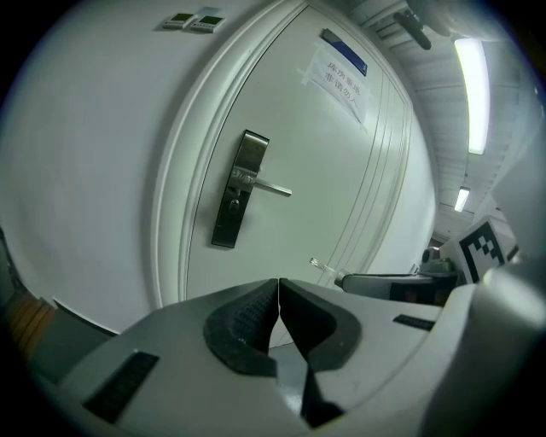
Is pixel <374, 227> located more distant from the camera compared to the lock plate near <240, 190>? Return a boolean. True
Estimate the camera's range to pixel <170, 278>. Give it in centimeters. 31.6
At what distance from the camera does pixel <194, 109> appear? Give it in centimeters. 22.2
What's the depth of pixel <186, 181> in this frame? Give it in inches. 10.9
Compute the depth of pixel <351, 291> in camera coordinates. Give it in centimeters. 12.9
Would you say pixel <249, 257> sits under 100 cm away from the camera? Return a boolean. True
